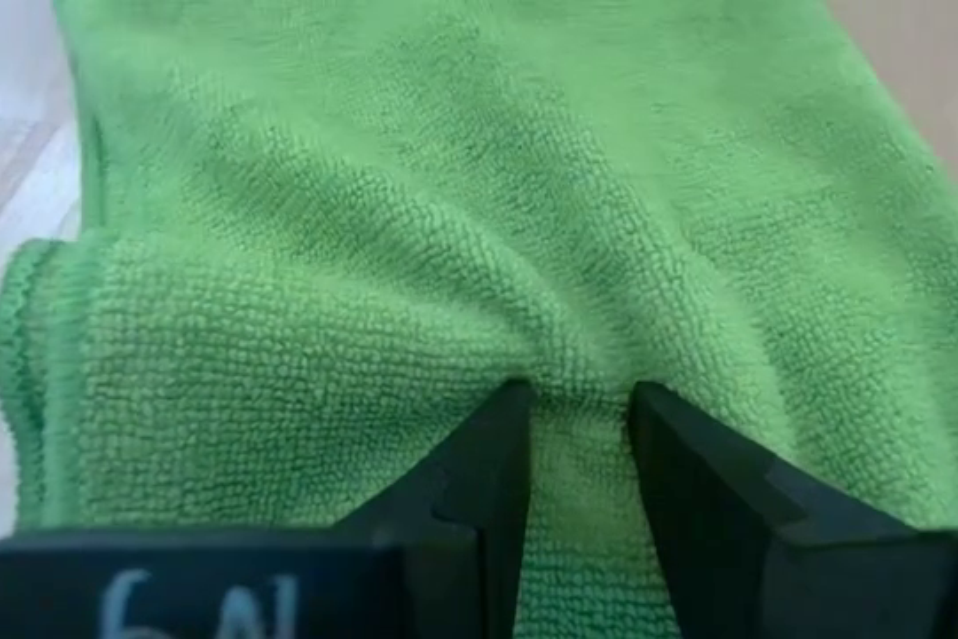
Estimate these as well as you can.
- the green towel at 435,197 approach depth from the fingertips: 3.0 cm.
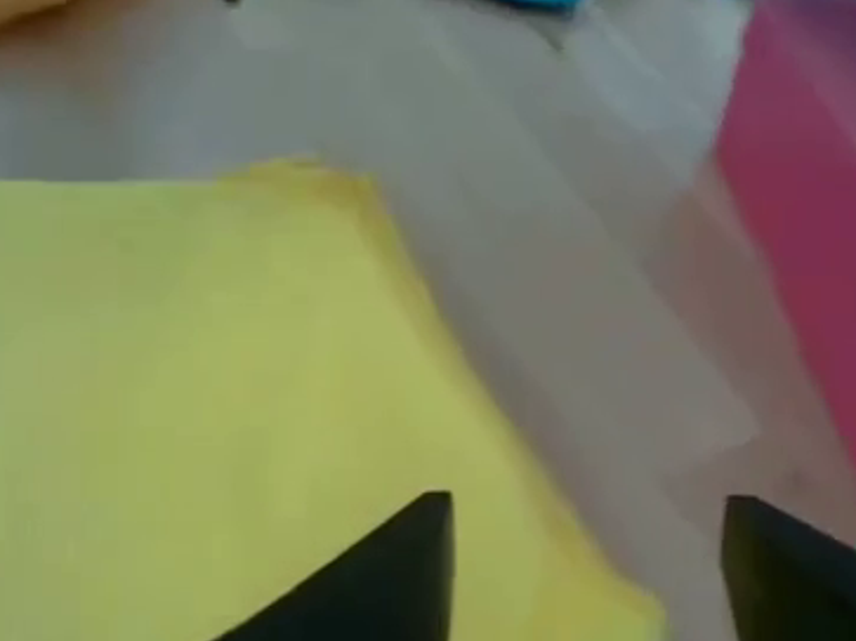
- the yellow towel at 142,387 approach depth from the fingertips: 9.1 cm.
